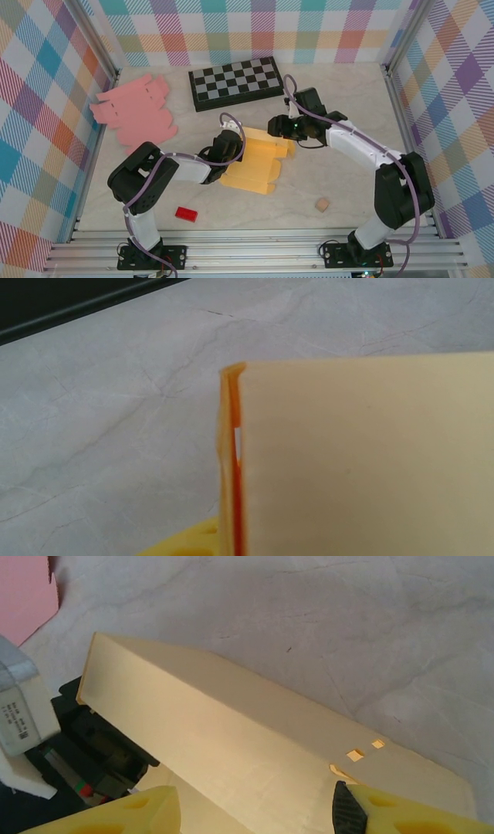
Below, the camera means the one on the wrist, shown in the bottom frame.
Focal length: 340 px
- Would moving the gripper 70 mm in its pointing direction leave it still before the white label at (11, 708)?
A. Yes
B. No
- B
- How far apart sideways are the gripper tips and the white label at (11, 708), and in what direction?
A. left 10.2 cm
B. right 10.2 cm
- A
